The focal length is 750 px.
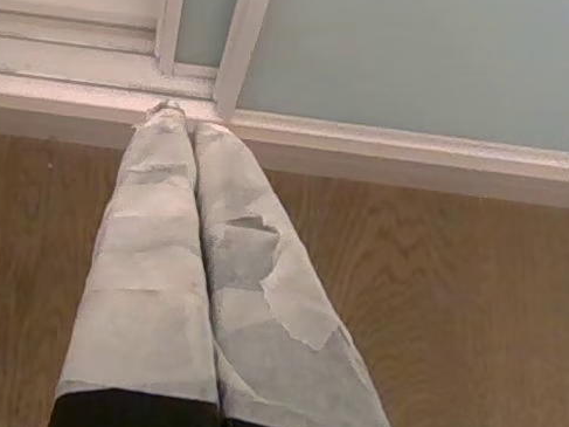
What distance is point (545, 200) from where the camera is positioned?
86.5 centimetres

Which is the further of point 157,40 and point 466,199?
point 466,199

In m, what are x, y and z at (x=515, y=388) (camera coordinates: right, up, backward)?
(0.214, -0.168, -0.792)

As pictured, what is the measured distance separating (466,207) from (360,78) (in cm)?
24.3

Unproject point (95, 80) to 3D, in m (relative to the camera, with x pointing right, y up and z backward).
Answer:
(-0.184, 0.130, -0.708)

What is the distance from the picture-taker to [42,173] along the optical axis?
73.8cm

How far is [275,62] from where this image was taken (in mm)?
643

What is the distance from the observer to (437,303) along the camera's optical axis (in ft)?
2.627

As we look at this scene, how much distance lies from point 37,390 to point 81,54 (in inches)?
12.80

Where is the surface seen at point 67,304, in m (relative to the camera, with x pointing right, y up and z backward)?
(-0.208, -0.088, -0.700)

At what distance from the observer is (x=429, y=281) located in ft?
2.646

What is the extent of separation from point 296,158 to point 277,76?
14.1cm

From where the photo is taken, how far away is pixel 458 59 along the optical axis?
64.2cm

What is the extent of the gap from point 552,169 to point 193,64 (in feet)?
1.202

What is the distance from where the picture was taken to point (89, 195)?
0.741 m

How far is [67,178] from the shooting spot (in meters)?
0.742

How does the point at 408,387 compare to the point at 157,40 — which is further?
the point at 408,387

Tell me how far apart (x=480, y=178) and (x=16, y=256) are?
478 mm

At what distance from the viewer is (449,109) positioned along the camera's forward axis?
0.714 meters

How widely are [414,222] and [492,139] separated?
0.116m
